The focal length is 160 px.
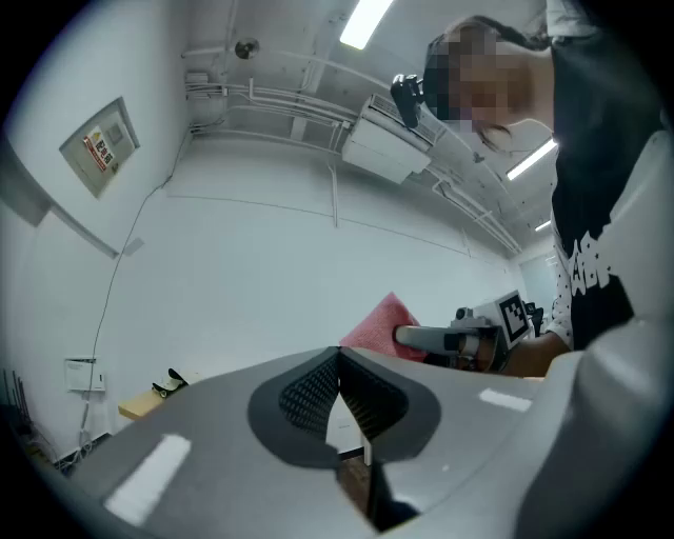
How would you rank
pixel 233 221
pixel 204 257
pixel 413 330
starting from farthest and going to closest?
pixel 233 221
pixel 204 257
pixel 413 330

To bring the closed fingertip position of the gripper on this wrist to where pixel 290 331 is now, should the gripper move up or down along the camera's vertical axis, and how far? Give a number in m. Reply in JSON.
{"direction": "down", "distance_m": 0.375}

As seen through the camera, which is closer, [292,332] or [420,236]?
[292,332]

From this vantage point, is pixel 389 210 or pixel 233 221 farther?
pixel 389 210

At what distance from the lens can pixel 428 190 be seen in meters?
2.24

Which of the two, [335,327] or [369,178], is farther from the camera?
[369,178]

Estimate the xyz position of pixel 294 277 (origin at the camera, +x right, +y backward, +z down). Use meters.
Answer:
(-0.318, -1.151, 0.072)

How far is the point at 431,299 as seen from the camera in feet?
5.09

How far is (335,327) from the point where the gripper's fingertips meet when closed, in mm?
1083

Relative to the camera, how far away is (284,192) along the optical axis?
138.8 cm

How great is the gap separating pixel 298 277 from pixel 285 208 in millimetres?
642

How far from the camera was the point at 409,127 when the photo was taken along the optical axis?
4.059 ft

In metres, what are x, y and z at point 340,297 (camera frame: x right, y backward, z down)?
(0.026, -1.219, 0.231)

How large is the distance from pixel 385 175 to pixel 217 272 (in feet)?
6.60

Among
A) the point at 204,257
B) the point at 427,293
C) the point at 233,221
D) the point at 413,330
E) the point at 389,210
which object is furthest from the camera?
the point at 389,210

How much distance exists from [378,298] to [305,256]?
0.71m

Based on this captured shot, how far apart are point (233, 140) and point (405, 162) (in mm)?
1990

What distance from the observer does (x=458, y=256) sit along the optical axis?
2072 mm

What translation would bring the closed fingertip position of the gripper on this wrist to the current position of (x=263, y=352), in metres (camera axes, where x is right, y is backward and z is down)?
(-0.482, -0.792, 0.493)

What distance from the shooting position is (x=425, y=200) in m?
2.28

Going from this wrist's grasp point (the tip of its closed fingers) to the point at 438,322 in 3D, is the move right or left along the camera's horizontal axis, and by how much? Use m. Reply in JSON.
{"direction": "right", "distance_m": 1.071}

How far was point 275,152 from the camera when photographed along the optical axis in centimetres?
154.8

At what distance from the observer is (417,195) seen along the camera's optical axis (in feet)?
7.33

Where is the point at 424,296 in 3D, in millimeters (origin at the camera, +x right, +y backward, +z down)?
(917, -1530, 301)

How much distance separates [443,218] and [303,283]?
2513 millimetres

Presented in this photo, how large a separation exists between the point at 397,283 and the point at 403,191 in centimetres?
150.2

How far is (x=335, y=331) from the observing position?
3.649ft
